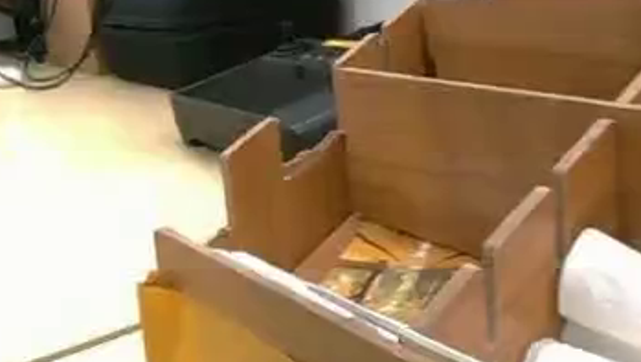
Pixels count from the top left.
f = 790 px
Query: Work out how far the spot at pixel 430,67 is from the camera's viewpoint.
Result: It's about 0.269 m away.
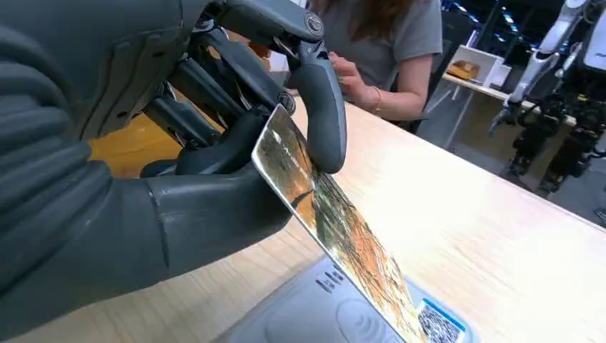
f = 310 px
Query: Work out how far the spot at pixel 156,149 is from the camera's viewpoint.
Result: It's about 0.234 m away.
